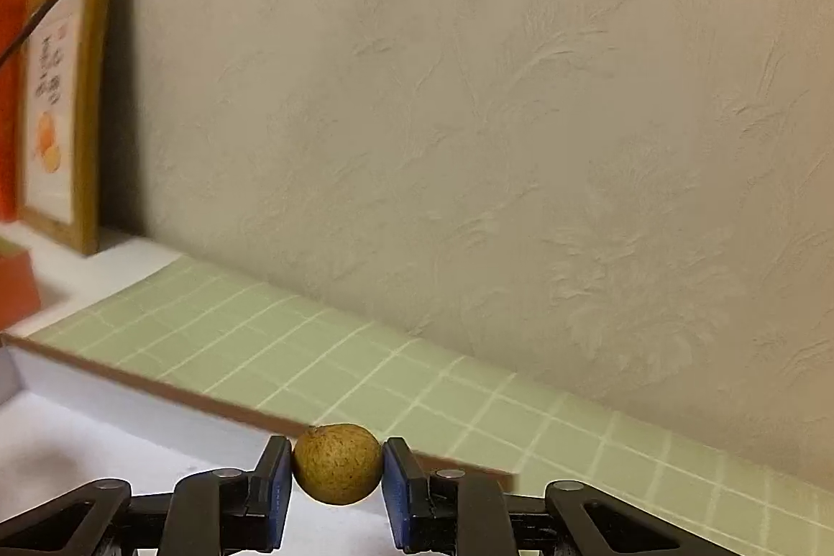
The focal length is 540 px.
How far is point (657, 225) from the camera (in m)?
0.278
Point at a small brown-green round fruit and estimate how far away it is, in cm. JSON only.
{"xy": [336, 458], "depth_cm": 13.1}
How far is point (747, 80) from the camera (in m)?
0.209
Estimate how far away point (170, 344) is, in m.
0.383
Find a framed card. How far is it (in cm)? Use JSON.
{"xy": [56, 153], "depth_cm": 56.3}
